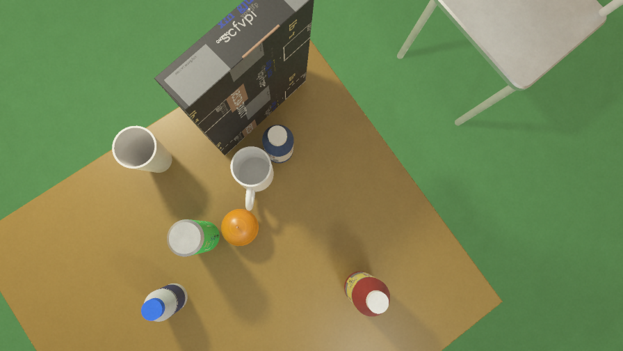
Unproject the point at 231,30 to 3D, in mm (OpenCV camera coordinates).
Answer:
(-94, -170, 458)

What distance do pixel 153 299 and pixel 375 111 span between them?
1.279 m

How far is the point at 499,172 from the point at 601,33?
32.34 inches

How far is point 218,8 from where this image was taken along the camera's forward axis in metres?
1.683

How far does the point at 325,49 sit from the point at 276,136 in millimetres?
1181

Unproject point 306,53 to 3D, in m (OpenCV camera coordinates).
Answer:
(-0.007, -0.193, 0.618)

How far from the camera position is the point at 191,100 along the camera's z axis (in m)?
0.444

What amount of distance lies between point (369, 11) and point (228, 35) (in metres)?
1.424

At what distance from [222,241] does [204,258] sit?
4.3 cm

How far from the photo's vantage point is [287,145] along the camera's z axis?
0.633 meters

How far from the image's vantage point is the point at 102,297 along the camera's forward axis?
2.194 ft

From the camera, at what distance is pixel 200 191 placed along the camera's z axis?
70.2 cm

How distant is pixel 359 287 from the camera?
0.589 m

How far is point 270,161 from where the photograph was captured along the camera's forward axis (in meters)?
0.632

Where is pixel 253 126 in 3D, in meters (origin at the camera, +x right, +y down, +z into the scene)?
(-0.105, -0.089, 0.707)

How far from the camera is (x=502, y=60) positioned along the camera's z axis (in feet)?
4.012

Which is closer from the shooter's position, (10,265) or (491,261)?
(10,265)

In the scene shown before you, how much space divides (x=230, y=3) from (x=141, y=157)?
123.6 centimetres

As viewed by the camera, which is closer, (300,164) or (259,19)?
(259,19)

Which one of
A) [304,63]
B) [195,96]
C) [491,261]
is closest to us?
[195,96]

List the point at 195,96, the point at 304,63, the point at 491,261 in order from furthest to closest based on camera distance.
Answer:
the point at 491,261 → the point at 304,63 → the point at 195,96

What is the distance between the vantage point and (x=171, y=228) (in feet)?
1.842
